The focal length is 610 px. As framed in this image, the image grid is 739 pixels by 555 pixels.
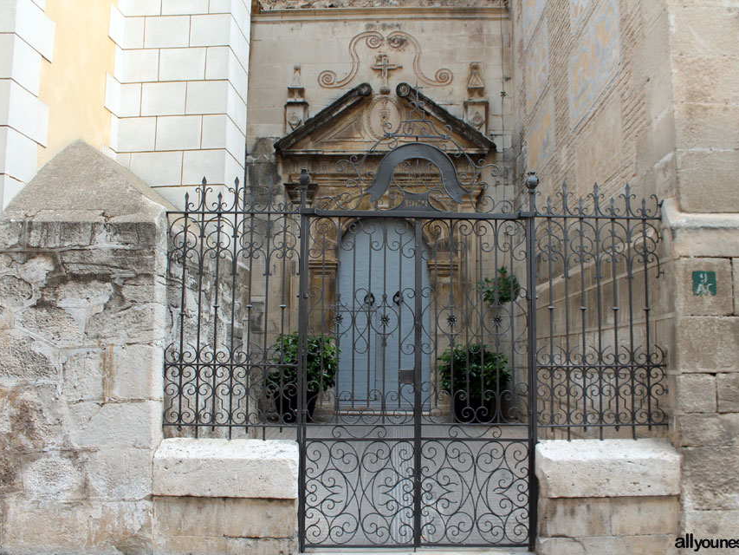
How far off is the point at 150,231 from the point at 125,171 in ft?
3.76

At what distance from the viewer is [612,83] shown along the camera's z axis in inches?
205

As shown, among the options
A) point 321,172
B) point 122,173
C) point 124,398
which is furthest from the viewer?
point 321,172

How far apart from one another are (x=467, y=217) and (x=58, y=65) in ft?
10.4

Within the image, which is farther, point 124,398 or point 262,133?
point 262,133

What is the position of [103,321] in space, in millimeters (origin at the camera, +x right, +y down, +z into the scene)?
(-1647, 271, 3765)

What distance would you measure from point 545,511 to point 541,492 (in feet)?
0.36

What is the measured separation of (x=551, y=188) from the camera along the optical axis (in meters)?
6.96

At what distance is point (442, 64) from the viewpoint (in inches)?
353

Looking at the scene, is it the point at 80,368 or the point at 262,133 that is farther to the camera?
the point at 262,133

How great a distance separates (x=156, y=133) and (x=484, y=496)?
406cm

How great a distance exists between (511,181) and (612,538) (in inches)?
229

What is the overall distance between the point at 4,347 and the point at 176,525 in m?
1.53

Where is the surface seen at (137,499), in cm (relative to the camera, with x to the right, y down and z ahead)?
(-139, 133, 365)

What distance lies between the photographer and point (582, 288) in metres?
3.71

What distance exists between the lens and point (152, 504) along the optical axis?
3677 mm

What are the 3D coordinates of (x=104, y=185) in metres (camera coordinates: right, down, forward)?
(-1.79, -0.62, 4.11)

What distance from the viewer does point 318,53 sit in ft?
29.7

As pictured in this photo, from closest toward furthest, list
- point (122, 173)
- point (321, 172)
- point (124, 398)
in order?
1. point (124, 398)
2. point (122, 173)
3. point (321, 172)

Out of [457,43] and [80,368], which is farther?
[457,43]

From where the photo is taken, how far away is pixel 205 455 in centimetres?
367

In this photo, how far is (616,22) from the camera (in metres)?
5.11

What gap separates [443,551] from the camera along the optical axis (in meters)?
3.74
